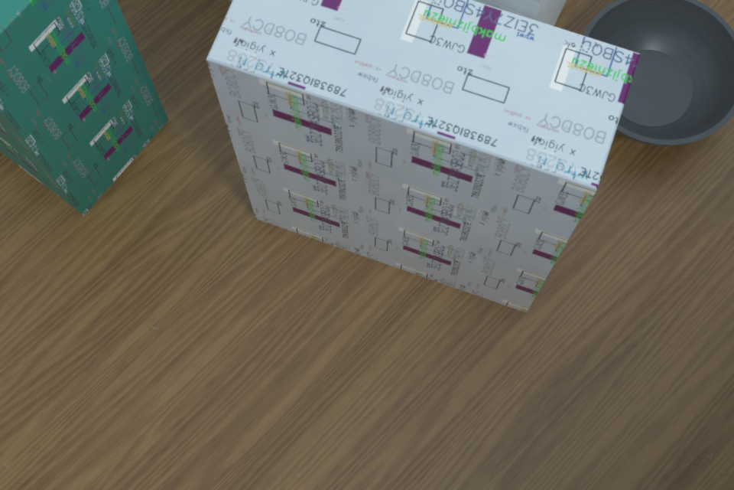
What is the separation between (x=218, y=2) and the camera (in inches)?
25.94

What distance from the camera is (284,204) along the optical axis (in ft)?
1.880

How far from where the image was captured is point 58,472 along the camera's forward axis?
57.7 cm

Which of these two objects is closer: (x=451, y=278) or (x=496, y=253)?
(x=496, y=253)

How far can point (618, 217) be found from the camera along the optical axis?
0.618 metres

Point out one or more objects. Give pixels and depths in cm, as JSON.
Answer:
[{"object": "box", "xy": [421, 132], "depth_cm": 42.1}]

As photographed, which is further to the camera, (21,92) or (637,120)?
(637,120)

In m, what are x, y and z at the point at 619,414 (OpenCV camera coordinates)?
(0.135, 0.091, 0.585)

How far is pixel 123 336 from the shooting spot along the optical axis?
0.598m

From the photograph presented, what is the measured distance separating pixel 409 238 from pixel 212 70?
0.156 metres

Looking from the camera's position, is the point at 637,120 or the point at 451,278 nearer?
the point at 451,278

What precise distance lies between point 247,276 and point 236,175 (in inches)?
2.39

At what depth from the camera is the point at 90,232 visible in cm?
61.6

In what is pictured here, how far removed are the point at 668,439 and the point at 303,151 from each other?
0.256 metres

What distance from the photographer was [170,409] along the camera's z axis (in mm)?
586

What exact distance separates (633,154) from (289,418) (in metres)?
0.247

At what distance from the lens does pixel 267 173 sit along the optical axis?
0.535 metres

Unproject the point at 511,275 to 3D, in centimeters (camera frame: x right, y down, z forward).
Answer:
(7.3, 1.5, 54.8)
